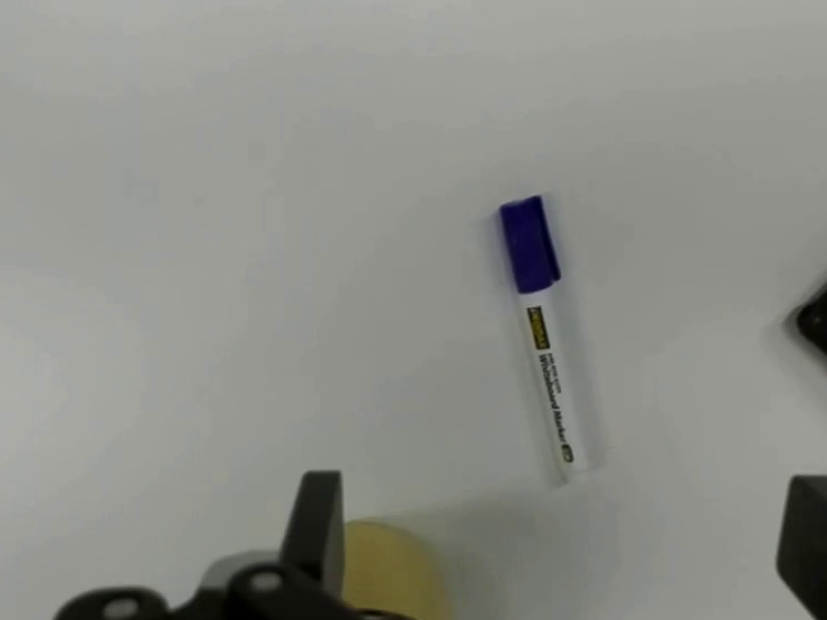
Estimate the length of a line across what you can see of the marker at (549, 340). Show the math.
Real size ≈ 12.9 cm
Endpoints: (520, 200), (578, 476)
Size in pixels = √((578 − 520)² + (476 − 200)²) = 282 px
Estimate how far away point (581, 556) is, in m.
0.408
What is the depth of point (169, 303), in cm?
35.4
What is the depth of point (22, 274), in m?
0.347
